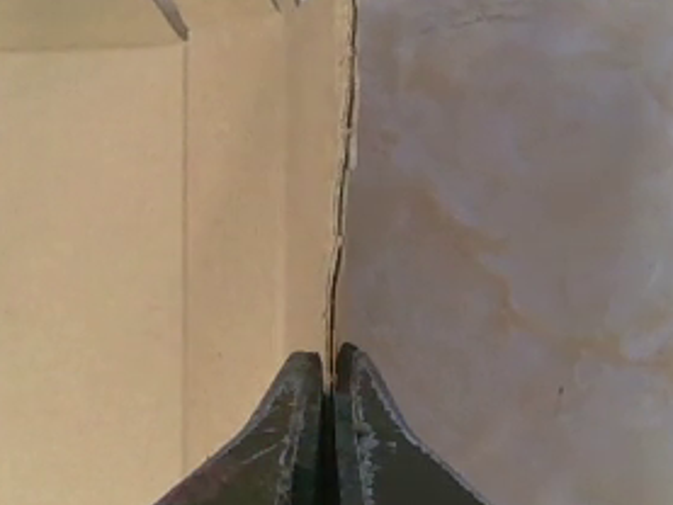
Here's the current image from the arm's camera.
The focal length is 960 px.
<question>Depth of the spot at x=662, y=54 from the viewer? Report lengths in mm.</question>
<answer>259 mm</answer>
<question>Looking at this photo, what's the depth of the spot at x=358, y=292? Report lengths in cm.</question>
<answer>28.9 cm</answer>
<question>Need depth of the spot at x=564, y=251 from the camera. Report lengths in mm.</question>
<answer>267 mm</answer>
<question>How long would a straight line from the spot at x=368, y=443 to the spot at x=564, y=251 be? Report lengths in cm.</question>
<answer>17.5 cm</answer>
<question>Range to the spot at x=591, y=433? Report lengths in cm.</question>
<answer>26.3 cm</answer>
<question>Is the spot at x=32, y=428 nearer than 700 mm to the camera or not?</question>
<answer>yes</answer>
